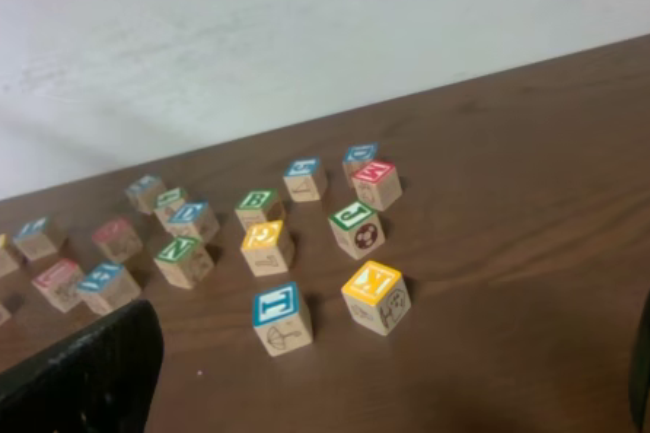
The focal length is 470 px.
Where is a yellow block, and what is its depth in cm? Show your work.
Pixel: (373, 280)
Opposite edges: (357, 298), (388, 267)
Size in pixels = √((388 − 357)² + (298 − 267)²) = 44 px
True size ≈ 2.8 cm
Distance = focal length × true size ÷ size in pixels = 470 × 2.8 ÷ 44 = 29.9 cm
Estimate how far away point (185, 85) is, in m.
0.596
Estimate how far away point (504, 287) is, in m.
0.312
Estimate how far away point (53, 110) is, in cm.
59.9
